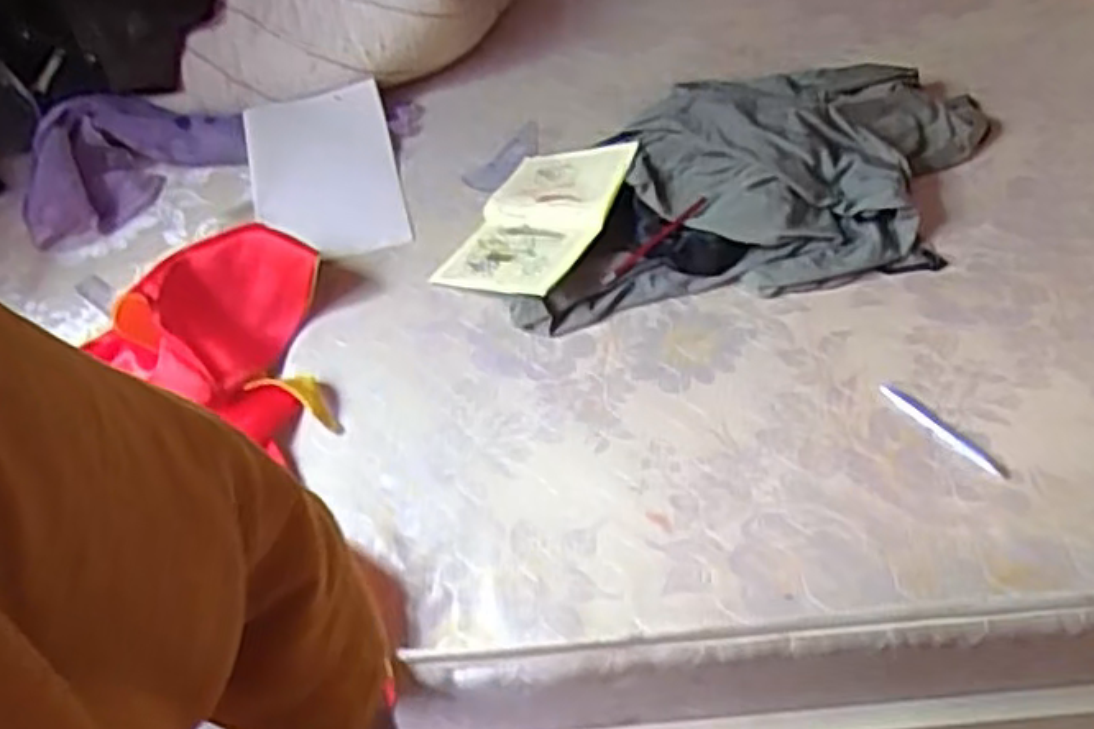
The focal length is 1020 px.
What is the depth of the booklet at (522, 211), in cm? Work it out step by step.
Endpoints: (430, 281), (637, 141)
Physical size ≈ 29.5 cm
Size in the image = √((637 - 430)² + (281 - 141)²) = 250 px
Distance = focal length × physical size / size in the image = 1020 × 29.5 / 250 = 120.4 cm
